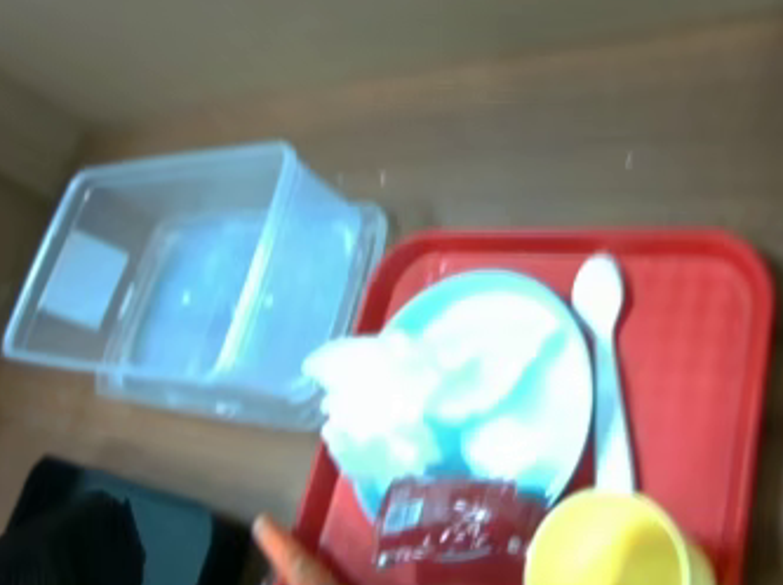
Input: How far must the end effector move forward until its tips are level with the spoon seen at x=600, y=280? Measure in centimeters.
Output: 36.2 cm ahead.
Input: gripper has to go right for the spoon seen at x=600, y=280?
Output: yes
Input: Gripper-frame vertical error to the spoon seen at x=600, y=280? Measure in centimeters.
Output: Shift 14.7 cm down.
